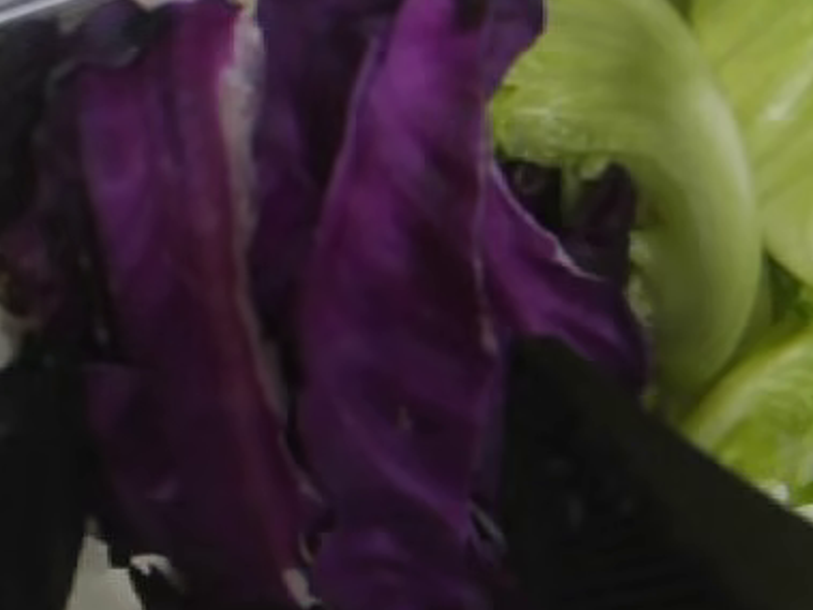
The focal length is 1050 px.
Estimate the distance from the fingertips to the cabbage at x=307, y=351. (Unit: centimetres)

2.6 cm

